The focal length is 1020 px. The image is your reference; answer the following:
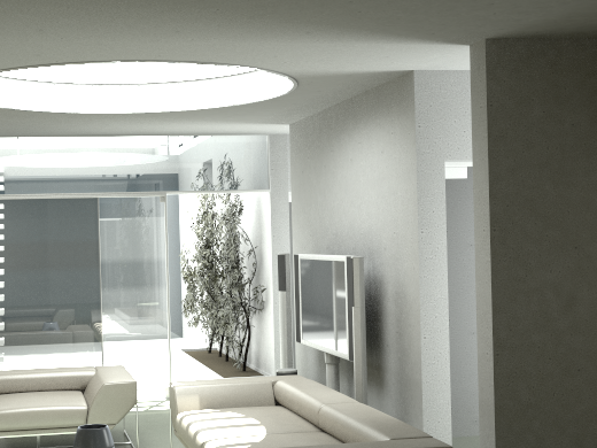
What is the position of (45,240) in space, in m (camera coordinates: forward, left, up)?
(10.00, 2.53, -0.16)

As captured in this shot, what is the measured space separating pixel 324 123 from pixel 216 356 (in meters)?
4.99

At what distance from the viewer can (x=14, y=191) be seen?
997 cm

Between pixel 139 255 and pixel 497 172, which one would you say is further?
pixel 139 255

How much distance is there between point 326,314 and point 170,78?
2330 mm

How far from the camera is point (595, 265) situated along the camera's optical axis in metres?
6.01

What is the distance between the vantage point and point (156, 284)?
10.3 meters

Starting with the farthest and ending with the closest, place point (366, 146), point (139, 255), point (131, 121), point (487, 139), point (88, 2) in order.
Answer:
point (139, 255), point (131, 121), point (366, 146), point (487, 139), point (88, 2)

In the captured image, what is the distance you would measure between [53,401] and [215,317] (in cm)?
450

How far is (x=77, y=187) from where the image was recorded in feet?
33.3

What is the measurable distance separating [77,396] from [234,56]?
10.5ft

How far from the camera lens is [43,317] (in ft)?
32.7

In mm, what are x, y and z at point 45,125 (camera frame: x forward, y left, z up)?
(9200, 2321, 903)

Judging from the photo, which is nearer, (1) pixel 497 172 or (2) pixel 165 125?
(1) pixel 497 172

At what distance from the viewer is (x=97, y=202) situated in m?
10.2

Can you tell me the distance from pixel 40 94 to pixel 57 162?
2.06 m

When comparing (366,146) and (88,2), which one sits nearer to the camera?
(88,2)

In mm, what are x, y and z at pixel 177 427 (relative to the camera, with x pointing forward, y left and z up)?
(6974, 837, -1411)

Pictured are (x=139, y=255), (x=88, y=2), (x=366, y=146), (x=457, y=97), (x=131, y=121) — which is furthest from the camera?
(x=139, y=255)

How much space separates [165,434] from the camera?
8.38m

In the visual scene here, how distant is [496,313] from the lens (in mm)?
5840

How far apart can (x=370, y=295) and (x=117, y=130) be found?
3.40 m

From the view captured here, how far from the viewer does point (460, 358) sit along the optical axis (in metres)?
7.09
